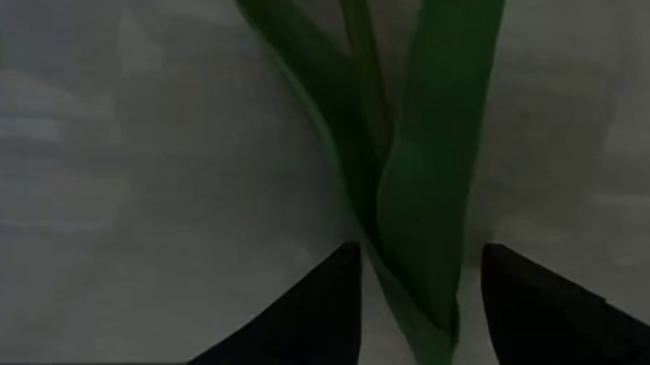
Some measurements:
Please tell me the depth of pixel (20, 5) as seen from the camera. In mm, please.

approx. 101 millimeters

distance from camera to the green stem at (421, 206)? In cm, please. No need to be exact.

approx. 11 centimeters

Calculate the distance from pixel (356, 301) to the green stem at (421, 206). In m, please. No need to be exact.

approx. 0.03 meters

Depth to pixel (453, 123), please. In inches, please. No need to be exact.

approx. 4 inches

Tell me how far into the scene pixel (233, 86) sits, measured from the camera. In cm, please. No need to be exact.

approx. 10 centimeters

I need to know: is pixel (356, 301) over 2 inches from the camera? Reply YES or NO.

YES

